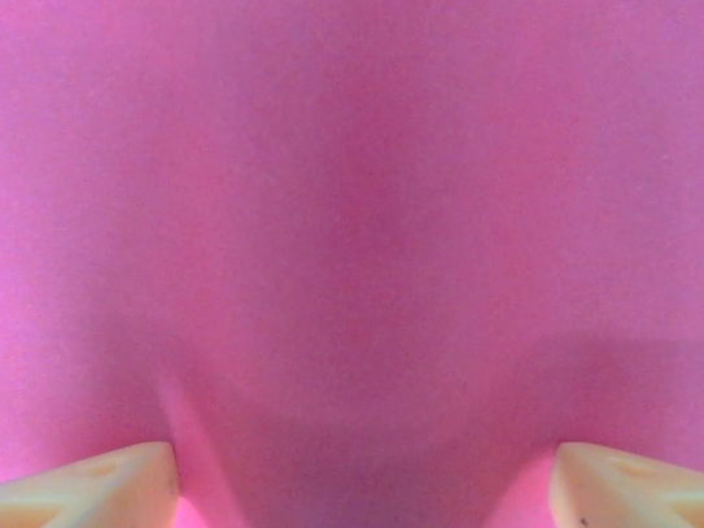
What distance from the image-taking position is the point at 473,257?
7.9 cm

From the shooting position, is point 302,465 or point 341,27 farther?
point 302,465

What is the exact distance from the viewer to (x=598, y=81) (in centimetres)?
7.2

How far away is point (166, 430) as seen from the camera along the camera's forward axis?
0.295 ft

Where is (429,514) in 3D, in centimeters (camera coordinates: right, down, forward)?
(1.4, 4.7, 9.3)

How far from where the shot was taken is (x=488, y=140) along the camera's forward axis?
7.4cm

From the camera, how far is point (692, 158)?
7.4 centimetres

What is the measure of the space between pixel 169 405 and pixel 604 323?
0.07m

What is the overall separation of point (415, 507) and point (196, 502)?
0.133ft

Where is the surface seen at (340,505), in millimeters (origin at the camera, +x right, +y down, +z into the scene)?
(-2, 45, 93)

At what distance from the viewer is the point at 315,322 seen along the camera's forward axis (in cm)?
8.3

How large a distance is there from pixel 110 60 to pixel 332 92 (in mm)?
32

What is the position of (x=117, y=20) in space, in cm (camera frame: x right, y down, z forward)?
(-3.3, -3.4, 7.2)

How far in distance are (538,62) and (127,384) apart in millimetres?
83

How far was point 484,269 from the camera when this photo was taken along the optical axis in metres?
0.08

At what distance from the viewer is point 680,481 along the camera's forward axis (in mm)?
71

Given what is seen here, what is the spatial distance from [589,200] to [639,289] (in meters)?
0.02

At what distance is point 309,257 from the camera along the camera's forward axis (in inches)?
3.16

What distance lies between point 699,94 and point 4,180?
4.08 inches
